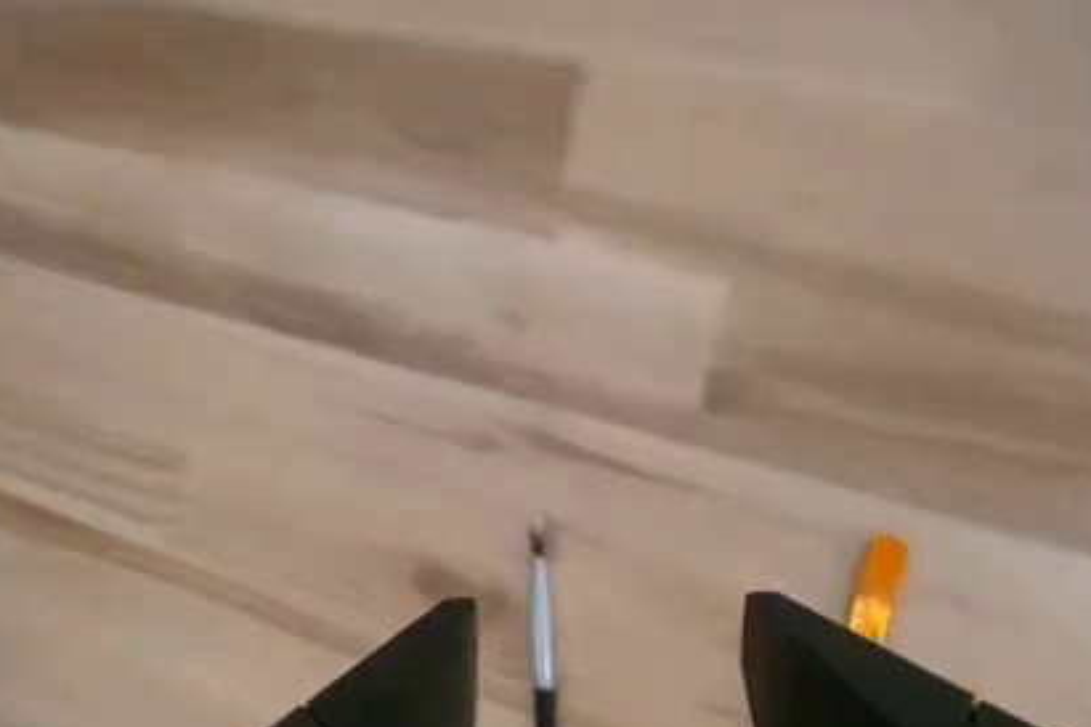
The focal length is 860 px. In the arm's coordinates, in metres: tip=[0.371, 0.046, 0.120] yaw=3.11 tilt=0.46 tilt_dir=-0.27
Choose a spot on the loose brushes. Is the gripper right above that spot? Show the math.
Loose brushes: at (545, 696)
Going straight down, the gripper lands at: (801, 437)
Gap right in the image: about -0.068 m
Gap up in the image: about -0.086 m
Image right, in the arm's axes = (cos(yaw), sin(yaw)) = (cos(3.11), sin(3.11)) = (-1.000, 0.032)
Image up, in the arm's axes = (-sin(yaw), cos(yaw)) = (-0.032, -1.000)
Move = gap right * image right + gap up * image up = -0.068 * (-1.000, 0.032) + (-0.086) * (-0.032, -1.000) = (0.071, 0.084) m
Target = tip + move = (0.371, 0.046) + (0.071, 0.084) = (0.442, 0.130) m
Length of the move = sqrt(0.071^2 + 0.084^2) = 0.110 m
Lined up (within 0.02 m)? 0.110 >= 0.02, so no
